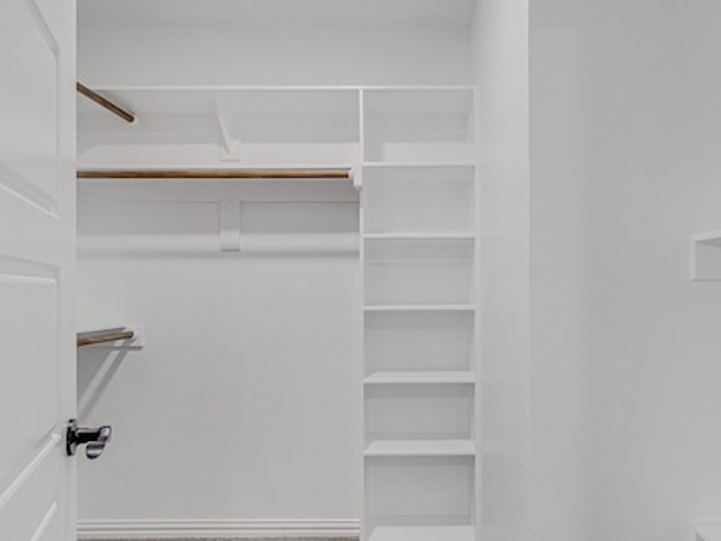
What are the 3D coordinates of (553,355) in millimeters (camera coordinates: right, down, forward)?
(453, 199, 1350)

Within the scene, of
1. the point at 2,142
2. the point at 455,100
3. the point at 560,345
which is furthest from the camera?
the point at 455,100

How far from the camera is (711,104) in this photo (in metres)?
1.35

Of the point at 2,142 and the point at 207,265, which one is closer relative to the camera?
the point at 2,142

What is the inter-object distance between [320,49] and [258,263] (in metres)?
1.00

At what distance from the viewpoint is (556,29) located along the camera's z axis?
4.50 ft

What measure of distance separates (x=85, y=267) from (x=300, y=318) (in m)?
0.98

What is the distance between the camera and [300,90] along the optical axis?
2.47m

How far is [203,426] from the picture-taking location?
2.78m

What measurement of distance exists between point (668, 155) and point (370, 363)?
5.28 feet

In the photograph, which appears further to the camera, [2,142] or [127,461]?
[127,461]

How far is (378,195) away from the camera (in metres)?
2.69

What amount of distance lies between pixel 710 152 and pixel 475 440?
1.49 metres

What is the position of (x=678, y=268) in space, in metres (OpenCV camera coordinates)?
(0.75, 0.00, 1.34)

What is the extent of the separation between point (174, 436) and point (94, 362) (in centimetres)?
49

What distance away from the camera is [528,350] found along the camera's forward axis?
136cm

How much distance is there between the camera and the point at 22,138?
92cm

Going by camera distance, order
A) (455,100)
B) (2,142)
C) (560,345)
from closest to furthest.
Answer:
(2,142), (560,345), (455,100)

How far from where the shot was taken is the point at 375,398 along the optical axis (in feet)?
8.58

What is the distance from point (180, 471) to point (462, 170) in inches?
72.8

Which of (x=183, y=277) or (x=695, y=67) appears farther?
(x=183, y=277)

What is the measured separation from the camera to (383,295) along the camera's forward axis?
2.66 m

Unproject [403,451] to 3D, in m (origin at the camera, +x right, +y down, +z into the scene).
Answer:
(0.18, 0.73, 2.36)
